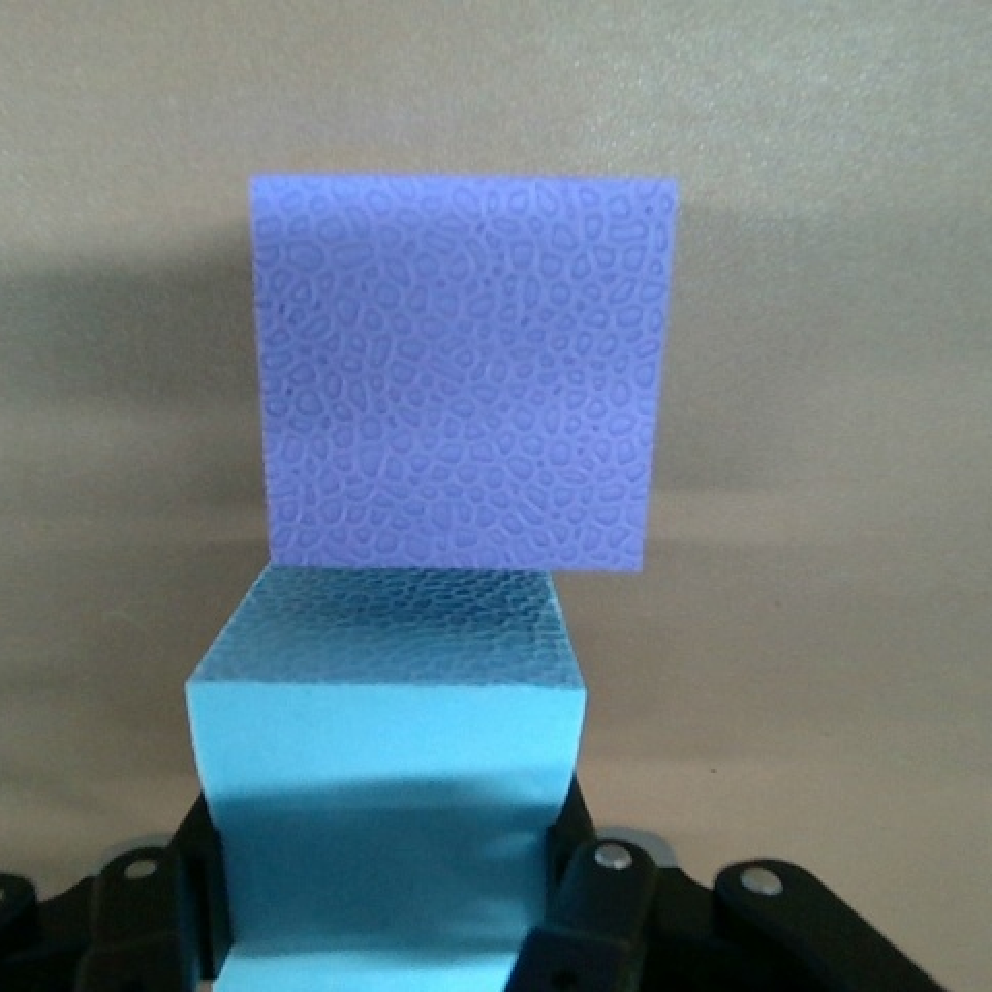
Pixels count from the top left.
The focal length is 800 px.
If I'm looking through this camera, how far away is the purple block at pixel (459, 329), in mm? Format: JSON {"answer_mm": 115}
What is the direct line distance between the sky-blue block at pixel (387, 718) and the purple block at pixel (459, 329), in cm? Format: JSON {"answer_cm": 5.9}
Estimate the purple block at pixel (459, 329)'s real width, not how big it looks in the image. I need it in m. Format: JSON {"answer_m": 0.059}
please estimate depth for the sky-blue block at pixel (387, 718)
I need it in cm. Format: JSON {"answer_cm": 12.1}
